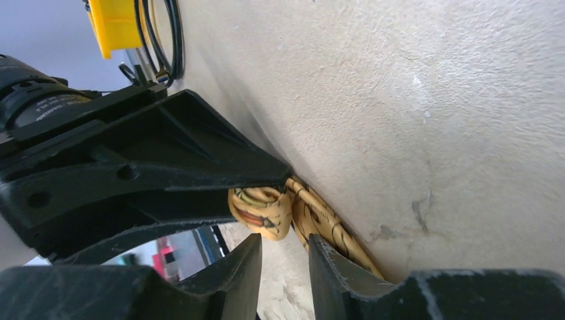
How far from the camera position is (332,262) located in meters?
0.097

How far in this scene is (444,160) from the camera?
0.089 metres

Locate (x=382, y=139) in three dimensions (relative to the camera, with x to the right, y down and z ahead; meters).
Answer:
(0.035, -0.009, 0.108)

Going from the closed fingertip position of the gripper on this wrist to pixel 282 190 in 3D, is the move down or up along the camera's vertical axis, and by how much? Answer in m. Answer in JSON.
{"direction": "up", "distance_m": 0.021}

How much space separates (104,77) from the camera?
0.738m

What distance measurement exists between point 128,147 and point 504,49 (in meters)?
0.158

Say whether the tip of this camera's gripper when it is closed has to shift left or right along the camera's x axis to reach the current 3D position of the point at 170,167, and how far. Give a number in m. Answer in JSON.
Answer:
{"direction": "left", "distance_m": 0.055}

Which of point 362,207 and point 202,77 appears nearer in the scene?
point 362,207

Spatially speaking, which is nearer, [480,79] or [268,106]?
[480,79]

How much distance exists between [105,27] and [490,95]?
487mm

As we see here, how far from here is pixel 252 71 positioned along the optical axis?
7.10 inches

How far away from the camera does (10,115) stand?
15.3cm

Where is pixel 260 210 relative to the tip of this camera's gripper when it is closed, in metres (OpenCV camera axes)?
(-0.012, -0.012, 0.007)

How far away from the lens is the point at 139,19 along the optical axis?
362 mm

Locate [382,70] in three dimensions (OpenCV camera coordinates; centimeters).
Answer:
(3.3, -3.2, 10.0)

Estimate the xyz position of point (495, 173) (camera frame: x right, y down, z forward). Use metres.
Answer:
(0.056, 0.002, 0.078)

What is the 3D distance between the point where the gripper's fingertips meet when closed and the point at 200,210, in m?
0.055

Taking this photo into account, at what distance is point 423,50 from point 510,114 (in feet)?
0.098

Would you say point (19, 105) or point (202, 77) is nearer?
point (19, 105)

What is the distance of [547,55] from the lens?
0.206ft

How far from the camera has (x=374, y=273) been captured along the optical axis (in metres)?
0.126

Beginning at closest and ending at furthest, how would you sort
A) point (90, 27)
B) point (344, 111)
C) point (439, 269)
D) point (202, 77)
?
point (439, 269) → point (344, 111) → point (202, 77) → point (90, 27)

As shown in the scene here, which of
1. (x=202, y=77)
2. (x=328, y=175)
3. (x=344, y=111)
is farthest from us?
(x=202, y=77)

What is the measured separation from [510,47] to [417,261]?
7.6cm

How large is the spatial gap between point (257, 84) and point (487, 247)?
0.142 metres

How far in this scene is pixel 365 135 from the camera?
11.4cm

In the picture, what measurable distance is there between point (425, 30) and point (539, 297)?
0.077 meters
